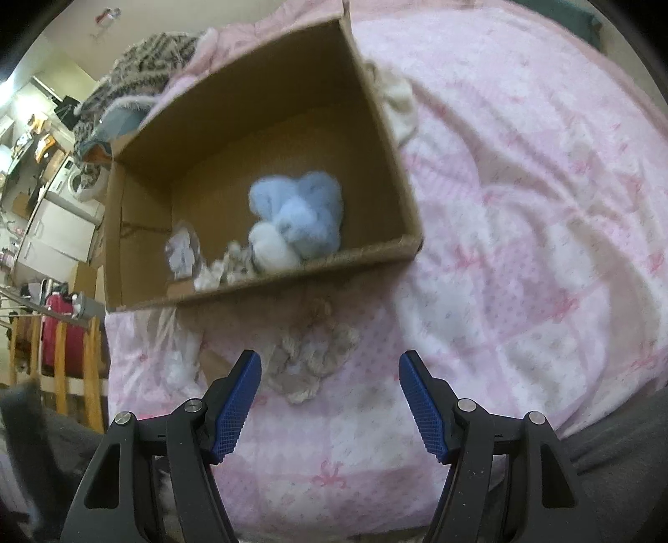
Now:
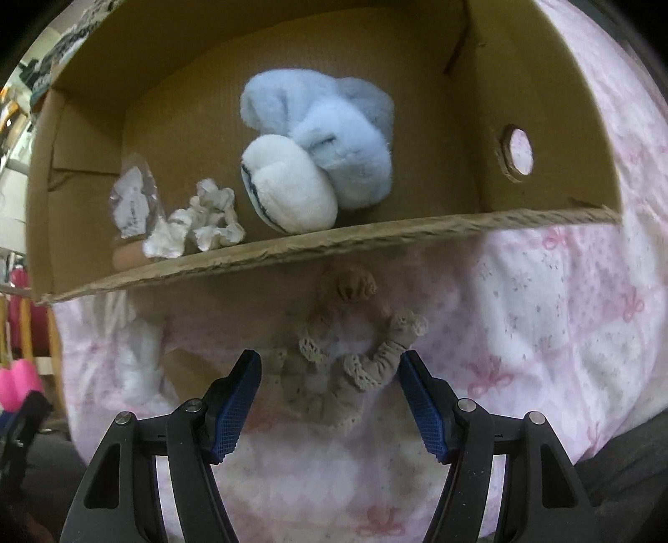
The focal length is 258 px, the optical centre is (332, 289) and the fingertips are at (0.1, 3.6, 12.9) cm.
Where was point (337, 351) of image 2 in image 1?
[308, 349]
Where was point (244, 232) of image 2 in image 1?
[257, 276]
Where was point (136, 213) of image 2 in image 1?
[185, 261]
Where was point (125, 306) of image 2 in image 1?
[174, 324]
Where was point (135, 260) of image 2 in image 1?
[183, 290]
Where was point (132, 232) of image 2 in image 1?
[182, 275]
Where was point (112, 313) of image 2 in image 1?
[163, 330]
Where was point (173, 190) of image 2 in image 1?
[211, 247]
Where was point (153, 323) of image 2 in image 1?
[195, 332]
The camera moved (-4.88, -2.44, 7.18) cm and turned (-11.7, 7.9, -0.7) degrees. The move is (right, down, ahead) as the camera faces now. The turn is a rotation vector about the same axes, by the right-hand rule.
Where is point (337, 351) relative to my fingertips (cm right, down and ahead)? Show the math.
Match in image 1: (308, 349)
Lens distortion: small
Without the rotation = (308, 349) rotated by (11.7, -7.9, 0.7) degrees = (272, 295)
Disparity in x = 272 − 337 = -65 px
Pixels from centre = 272 − 332 = -60 px
Depth = (focal length × move right − pixels from centre × move ahead) / disparity = (258 × (-4.88) − (-60) × 7.18) / (-65) = (-1259.04 − (-430.8)) / (-65) = -828.24 / (-65) = 12.7 cm
Right of the camera = (x − centre x) × depth / focal length = (337 − 332) × 12.7 / 258 = 0.2 cm
Down from the camera = (y − centre y) × depth / focal length = (351 − 289) × 12.7 / 258 = 3.1 cm
Offset = (right, down, depth) − fingertips = (0.2, 3.1, 12.7) − (0.1, 3.6, 12.9) = (0.1, -0.5, -0.2) cm
Between the fingers? yes
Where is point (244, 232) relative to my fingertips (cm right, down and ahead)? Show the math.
Match in image 1: (257, 276)
Lens distortion: small
Without the rotation = (257, 276) rotated by (11.7, -7.9, 0.7) degrees = (214, 218)
Disparity in x = 214 − 244 = -30 px
Pixels from centre = 214 − 332 = -118 px
Depth = (focal length × move right − pixels from centre × move ahead) / disparity = (258 × (-4.88) − (-118) × 7.18) / (-30) = (-1259.04 − (-847.24)) / (-30) = -411.8 / (-30) = 13.7 cm
Right of the camera ≈ -5.0 cm
Down from the camera ≈ -3.3 cm
Offset = (right, down, depth) − fingertips = (-5.0, -3.3, 13.7) − (0.1, 3.6, 12.9) = (-5.1, -6.9, 0.8) cm
Between the fingers? no
